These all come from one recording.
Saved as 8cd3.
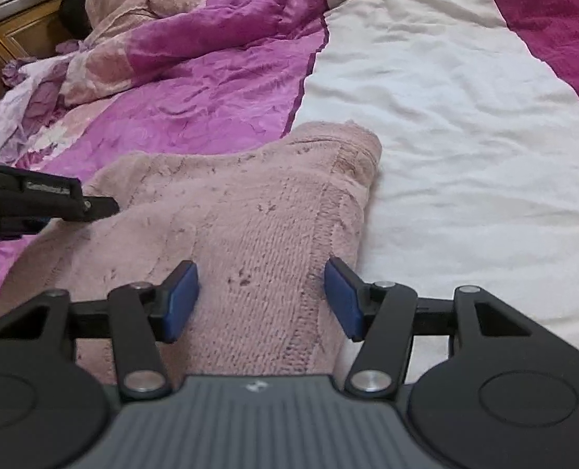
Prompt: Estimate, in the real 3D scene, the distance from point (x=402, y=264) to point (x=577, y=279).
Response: 0.099 m.

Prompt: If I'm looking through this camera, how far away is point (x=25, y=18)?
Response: 1.119 m.

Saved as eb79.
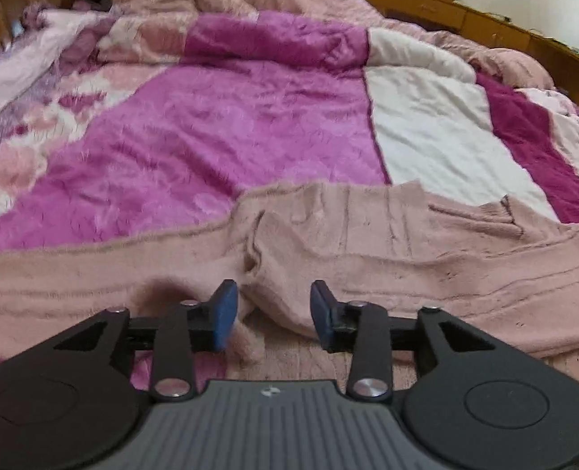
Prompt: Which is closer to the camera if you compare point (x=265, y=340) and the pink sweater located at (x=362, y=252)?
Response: Point (x=265, y=340).

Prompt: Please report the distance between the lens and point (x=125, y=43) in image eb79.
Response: 0.585 m.

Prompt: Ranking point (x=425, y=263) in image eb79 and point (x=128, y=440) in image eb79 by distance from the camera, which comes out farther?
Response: Point (x=425, y=263) in image eb79.

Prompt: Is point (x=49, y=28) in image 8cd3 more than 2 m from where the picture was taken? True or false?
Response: False.

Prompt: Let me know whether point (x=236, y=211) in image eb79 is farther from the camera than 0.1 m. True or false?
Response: True.

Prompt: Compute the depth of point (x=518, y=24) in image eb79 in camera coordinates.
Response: 1.970 m.

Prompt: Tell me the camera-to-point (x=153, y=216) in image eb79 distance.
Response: 0.280 m.

